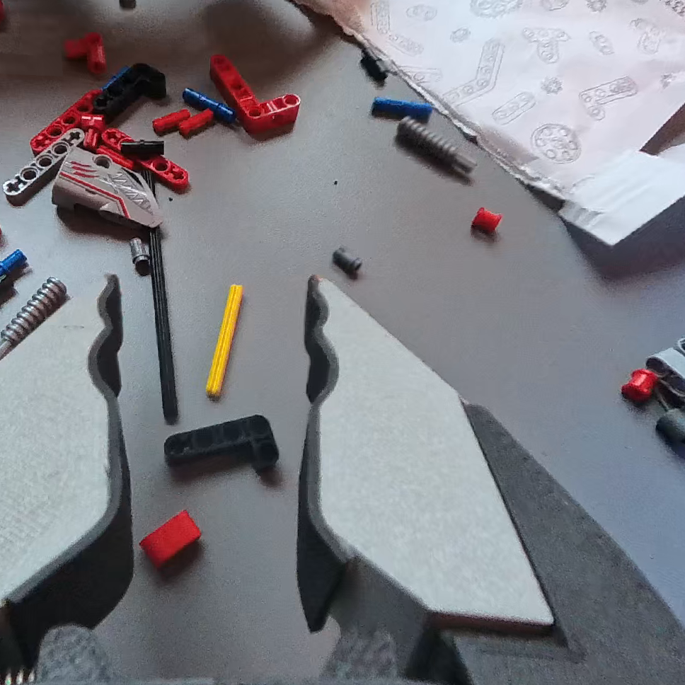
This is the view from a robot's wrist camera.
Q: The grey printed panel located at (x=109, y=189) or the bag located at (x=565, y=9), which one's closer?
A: the grey printed panel
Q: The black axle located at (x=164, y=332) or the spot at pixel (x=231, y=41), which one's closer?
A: the black axle located at (x=164, y=332)
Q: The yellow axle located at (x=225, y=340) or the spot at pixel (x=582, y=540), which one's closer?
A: the spot at pixel (x=582, y=540)
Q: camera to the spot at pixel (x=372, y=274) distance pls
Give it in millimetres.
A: 206 mm
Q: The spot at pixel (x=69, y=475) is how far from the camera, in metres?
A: 0.073 m
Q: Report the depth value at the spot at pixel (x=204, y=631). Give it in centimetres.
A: 14.3 cm
